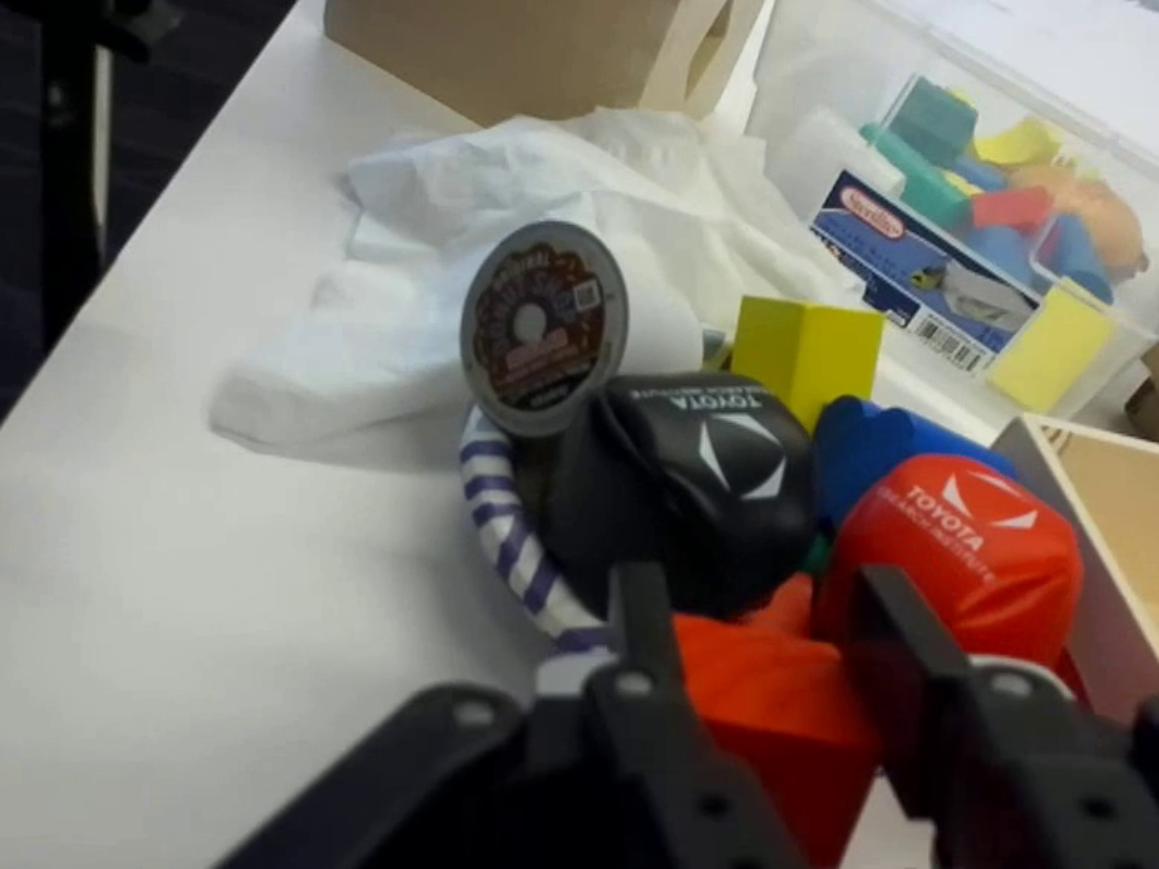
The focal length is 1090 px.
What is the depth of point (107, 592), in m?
0.242
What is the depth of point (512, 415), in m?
0.262
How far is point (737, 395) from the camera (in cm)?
23.0
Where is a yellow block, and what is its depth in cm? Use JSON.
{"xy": [802, 345], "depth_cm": 29.4}
